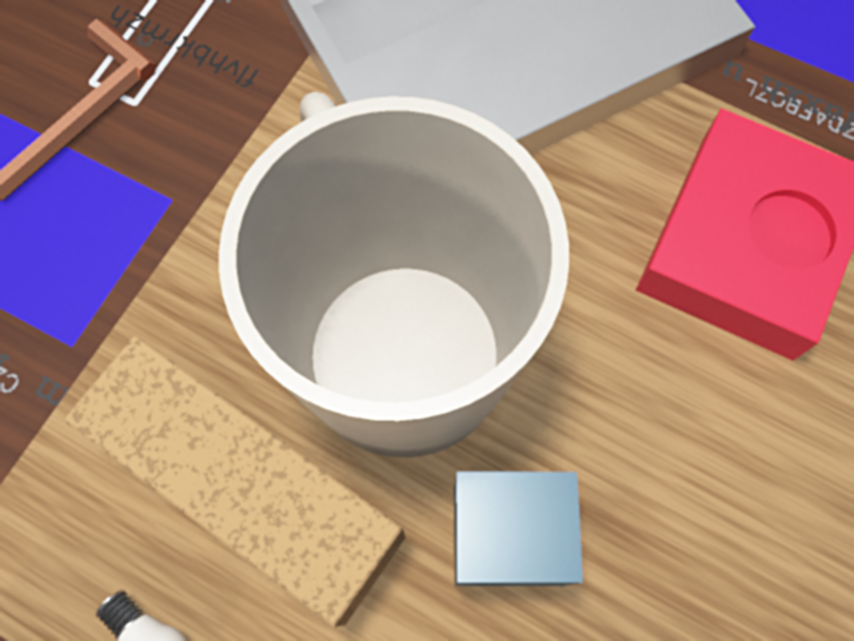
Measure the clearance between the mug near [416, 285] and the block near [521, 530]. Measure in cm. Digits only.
1
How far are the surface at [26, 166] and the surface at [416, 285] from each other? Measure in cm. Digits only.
16
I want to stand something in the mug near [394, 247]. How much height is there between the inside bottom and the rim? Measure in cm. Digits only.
10
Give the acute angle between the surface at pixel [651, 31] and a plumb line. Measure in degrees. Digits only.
90
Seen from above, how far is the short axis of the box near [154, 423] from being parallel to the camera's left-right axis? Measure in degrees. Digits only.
54
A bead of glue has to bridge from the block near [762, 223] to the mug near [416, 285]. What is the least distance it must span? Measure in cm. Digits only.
5
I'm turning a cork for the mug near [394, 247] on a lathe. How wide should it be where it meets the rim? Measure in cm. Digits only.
8
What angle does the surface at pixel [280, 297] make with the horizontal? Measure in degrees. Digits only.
85
